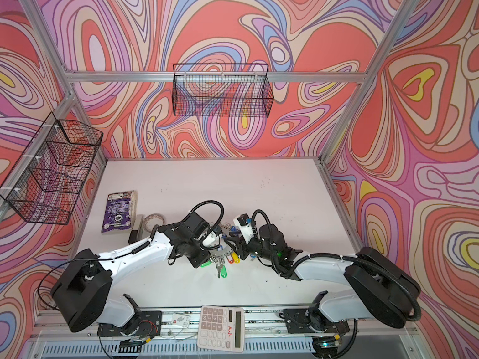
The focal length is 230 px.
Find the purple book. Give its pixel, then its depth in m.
(119, 216), 0.975 m
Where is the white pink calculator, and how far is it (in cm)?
(220, 328), 72.0 cm
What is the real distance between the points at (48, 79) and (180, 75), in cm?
48.2
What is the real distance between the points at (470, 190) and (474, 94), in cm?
24.1
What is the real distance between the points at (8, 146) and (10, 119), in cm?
8.3
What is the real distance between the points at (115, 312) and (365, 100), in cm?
119.2
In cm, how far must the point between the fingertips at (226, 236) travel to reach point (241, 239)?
9.8
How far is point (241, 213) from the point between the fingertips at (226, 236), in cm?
12.8
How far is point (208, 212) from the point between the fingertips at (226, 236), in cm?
18.2
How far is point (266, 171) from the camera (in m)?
1.237
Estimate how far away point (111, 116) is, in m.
1.080
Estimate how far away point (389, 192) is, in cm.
83.0
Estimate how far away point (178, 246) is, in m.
0.601
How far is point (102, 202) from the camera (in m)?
1.077
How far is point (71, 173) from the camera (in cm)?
93.8
